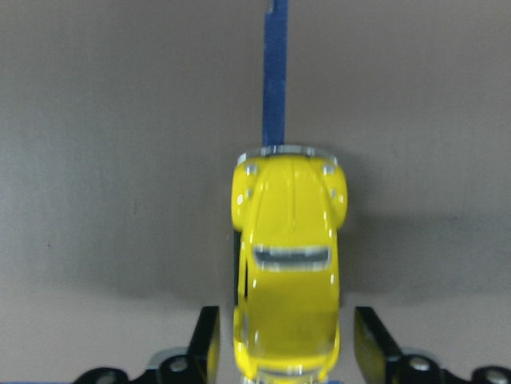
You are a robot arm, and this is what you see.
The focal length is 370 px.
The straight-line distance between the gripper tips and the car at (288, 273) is 36 millimetres.
